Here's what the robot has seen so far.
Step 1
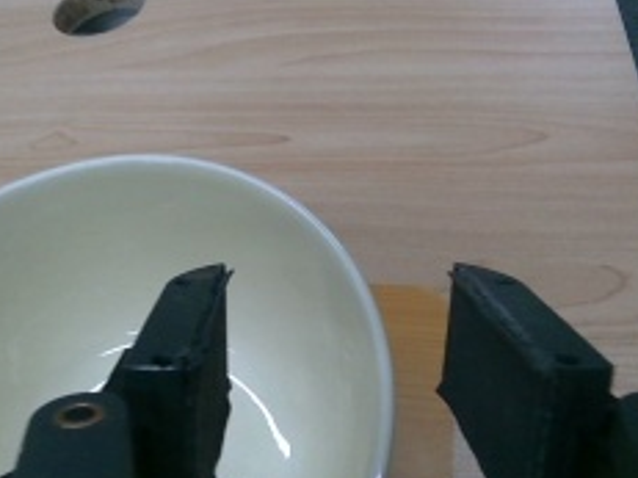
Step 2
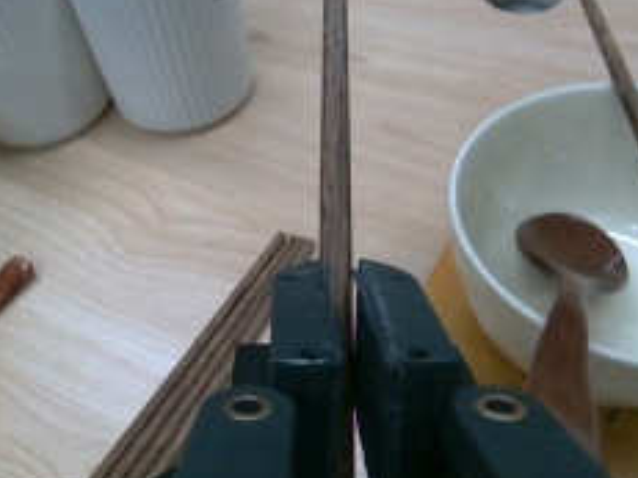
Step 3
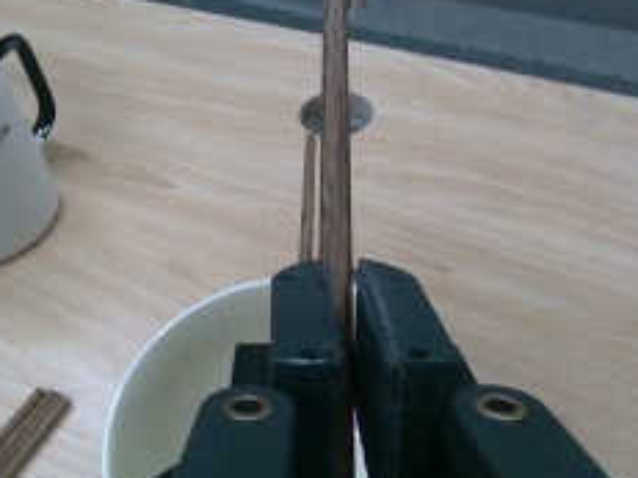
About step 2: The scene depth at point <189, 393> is 9 inches.
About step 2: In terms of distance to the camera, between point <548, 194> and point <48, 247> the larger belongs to point <48, 247>.
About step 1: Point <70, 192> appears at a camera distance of 6 inches.
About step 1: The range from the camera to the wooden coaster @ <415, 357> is 7 inches.
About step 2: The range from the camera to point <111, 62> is 12 inches.
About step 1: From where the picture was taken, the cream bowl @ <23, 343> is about 6 inches away.
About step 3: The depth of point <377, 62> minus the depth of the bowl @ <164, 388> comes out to 9 inches.
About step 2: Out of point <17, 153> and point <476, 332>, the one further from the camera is point <17, 153>.
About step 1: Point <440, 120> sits 10 inches from the camera.
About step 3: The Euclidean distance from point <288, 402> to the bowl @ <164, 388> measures 6 inches.
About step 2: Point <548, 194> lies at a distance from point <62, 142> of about 11 inches.
